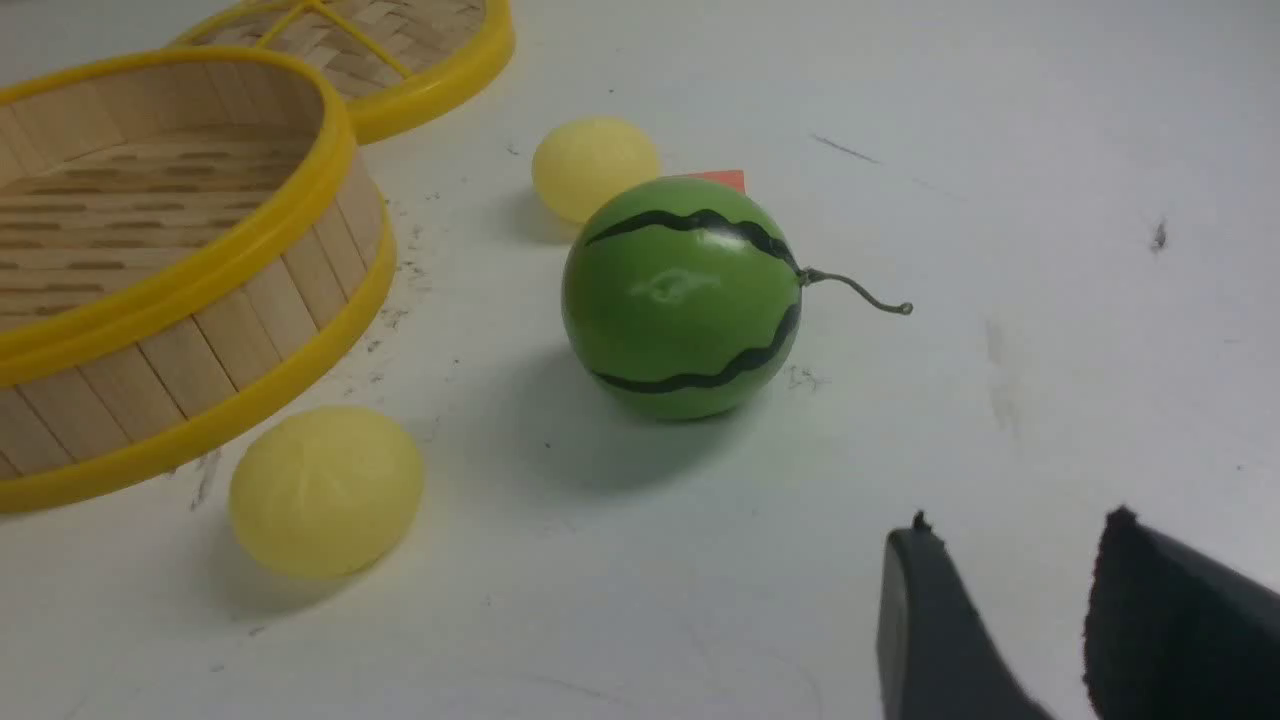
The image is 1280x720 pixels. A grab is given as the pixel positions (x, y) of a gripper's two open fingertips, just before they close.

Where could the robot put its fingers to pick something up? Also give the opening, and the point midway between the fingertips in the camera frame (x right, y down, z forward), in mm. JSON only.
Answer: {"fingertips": [[215, 578], [454, 446]], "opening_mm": 78, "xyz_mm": [-98, 41, 280]}

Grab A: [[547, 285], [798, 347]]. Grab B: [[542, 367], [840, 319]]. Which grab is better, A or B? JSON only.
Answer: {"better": "A", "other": "slips"}

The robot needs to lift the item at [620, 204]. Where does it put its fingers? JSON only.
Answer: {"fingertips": [[542, 308], [825, 282]]}

